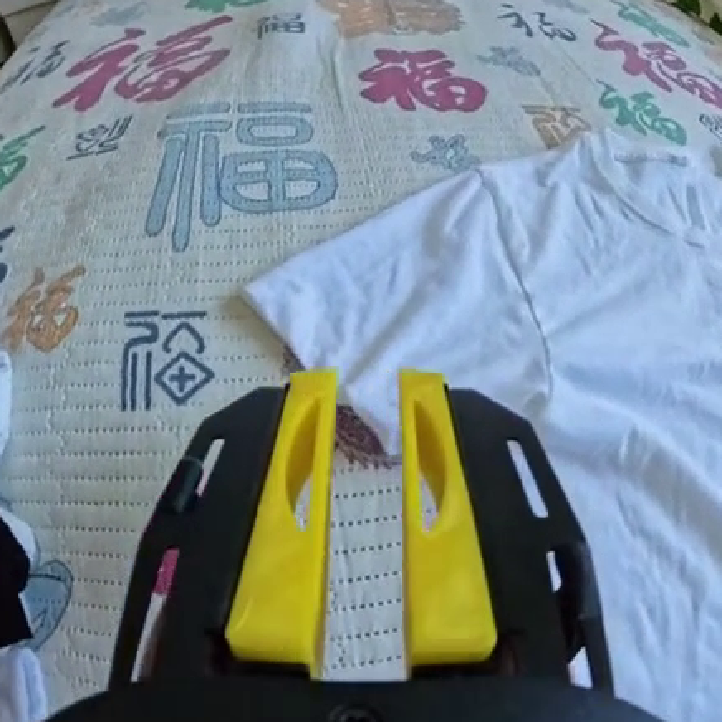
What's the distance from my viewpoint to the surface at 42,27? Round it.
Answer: 62 cm
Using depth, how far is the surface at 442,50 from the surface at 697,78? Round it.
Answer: 49 cm
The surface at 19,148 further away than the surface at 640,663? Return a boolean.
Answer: true
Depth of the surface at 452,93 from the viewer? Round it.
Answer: 48 cm
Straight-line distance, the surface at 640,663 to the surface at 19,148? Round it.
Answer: 77 cm
